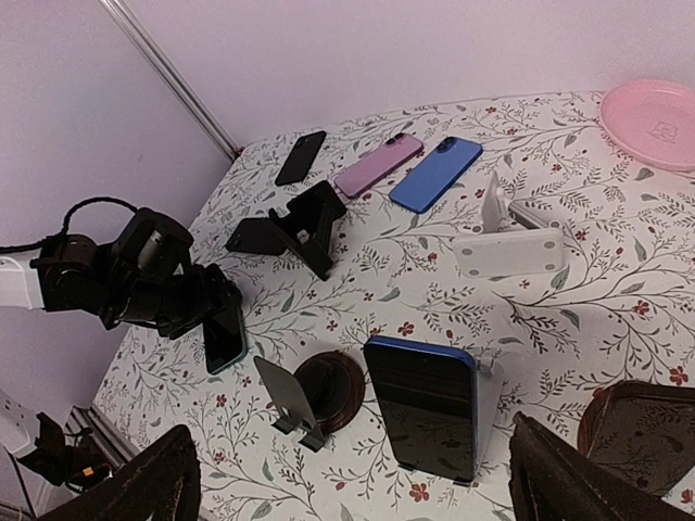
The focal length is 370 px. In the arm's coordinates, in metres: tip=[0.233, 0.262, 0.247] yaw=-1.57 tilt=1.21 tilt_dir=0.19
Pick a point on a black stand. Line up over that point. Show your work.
Black stand: pixel (319, 216)
Going straight down, the gripper lands at: (481, 490)
Offset right in the image ≈ -0.147 m
Offset up in the image ≈ 0.371 m
Image right, in the arm's axes = (cos(yaw), sin(yaw)) = (cos(-1.57), sin(-1.57)) = (0.001, -1.000)
Image up, in the arm's axes = (-sin(yaw), cos(yaw)) = (1.000, 0.001)
Move = offset right × image right + offset up × image up = -0.147 × (0.001, -1.000) + 0.371 × (1.000, 0.001) = (0.371, 0.147) m
Goal = tip + move = (0.233, 0.262) + (0.371, 0.147) = (0.604, 0.409) m
Distance to move = √(0.371² + 0.147²) = 0.399 m
Lined up to begin with (within 0.02 m)? 0.399 ≥ 0.02, so no
